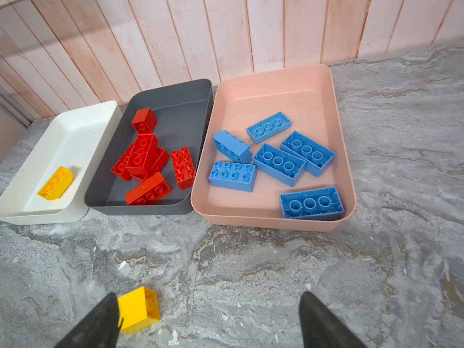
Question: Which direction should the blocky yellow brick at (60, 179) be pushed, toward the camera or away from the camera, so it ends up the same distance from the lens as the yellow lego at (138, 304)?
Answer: Toward the camera

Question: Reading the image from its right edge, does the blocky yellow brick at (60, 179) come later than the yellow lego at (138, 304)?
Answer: Yes

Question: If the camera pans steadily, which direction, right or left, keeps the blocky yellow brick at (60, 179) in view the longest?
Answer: Left

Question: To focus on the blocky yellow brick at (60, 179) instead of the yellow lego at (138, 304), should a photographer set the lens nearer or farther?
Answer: Farther

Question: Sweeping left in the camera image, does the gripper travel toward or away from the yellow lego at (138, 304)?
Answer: Toward

